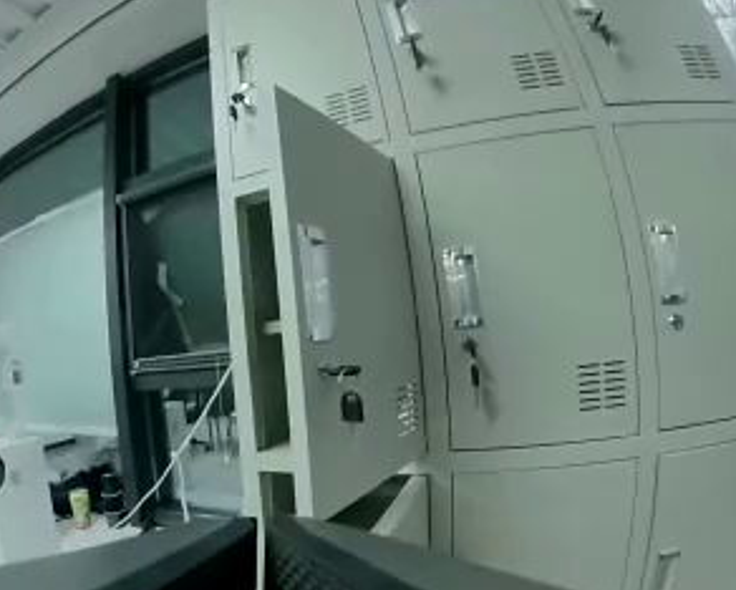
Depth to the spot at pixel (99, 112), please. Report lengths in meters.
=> Approximately 1.649m.
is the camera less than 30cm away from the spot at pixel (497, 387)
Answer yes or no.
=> No
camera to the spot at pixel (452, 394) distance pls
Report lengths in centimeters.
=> It's about 51.6cm away.
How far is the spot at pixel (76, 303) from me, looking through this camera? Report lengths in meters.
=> Looks like 1.542m.
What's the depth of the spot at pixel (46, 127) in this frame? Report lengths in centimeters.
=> Looks like 164.0cm.
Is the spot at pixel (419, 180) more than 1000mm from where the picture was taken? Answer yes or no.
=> No
